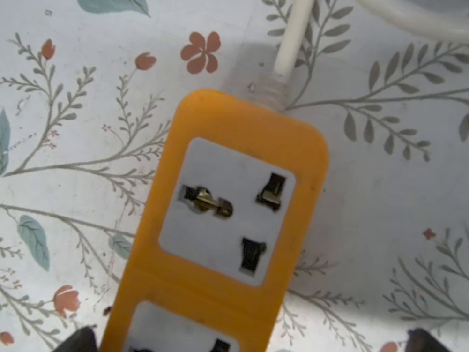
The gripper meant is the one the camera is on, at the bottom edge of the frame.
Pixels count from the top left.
Measured at the fingertips, my distance to the orange power strip is 2.2cm.
